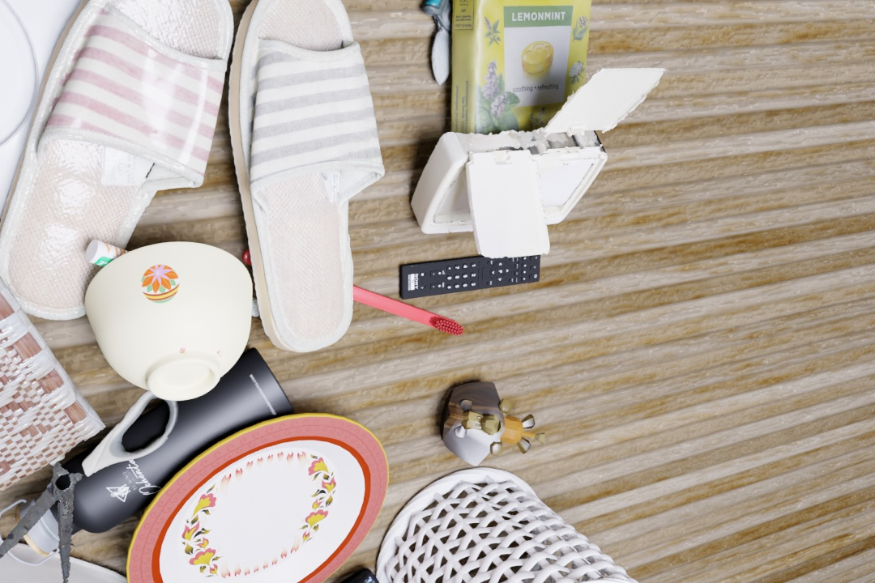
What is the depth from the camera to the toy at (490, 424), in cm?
68.0
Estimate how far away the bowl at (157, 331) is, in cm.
51.8
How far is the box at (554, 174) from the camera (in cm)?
55.7
